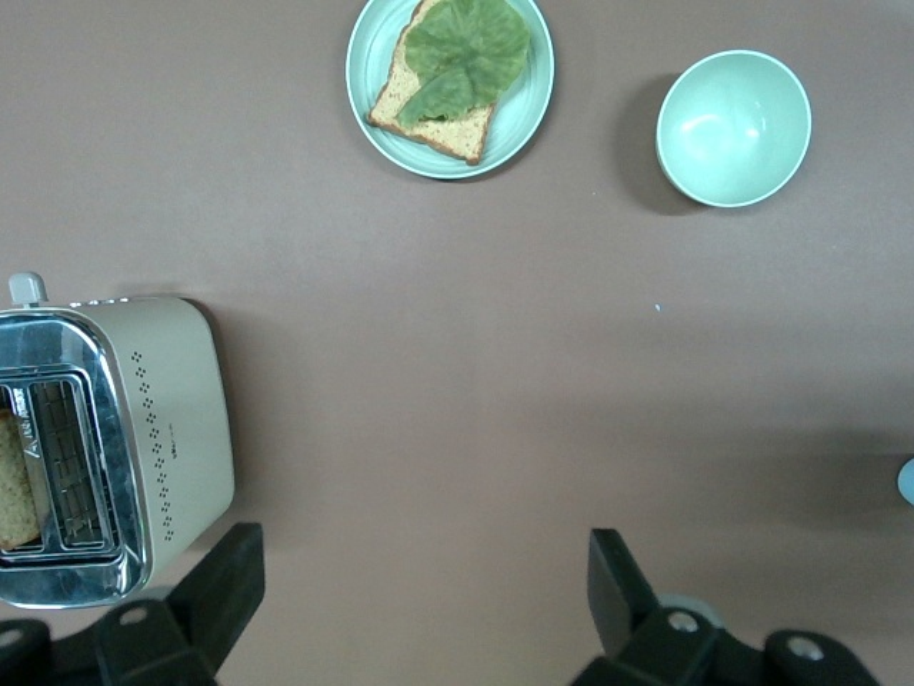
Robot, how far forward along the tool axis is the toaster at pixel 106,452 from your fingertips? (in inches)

10.6

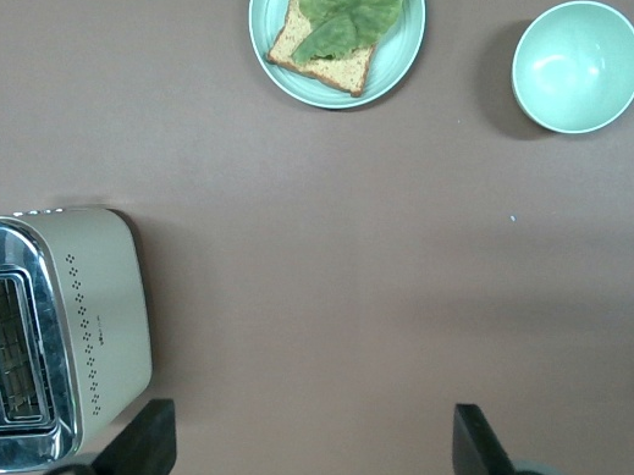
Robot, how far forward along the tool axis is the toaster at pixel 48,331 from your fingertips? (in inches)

10.7

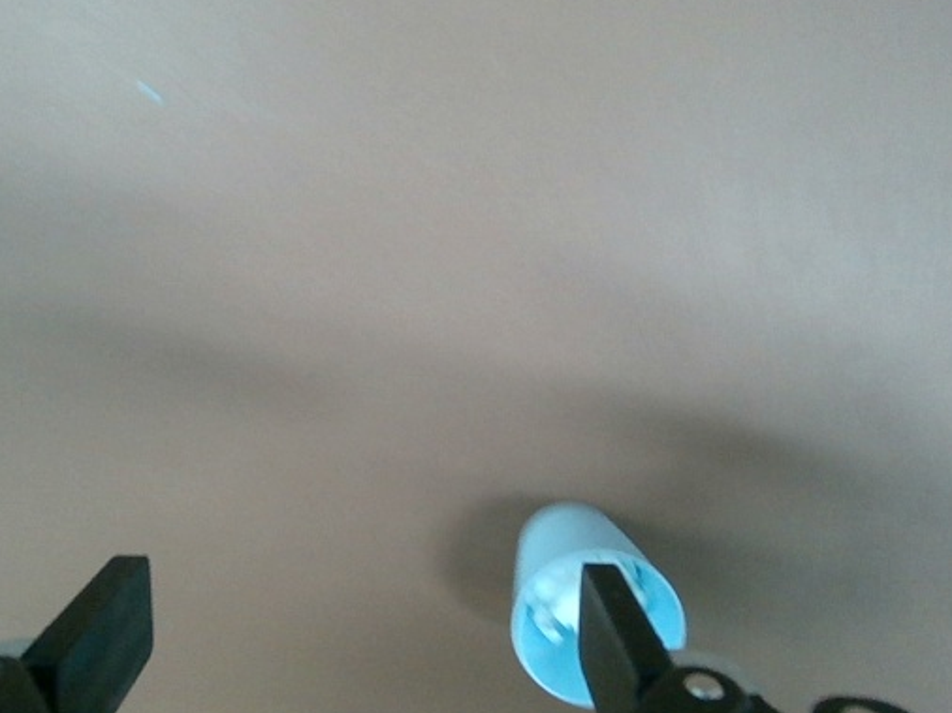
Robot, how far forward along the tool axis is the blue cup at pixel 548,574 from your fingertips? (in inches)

6.5

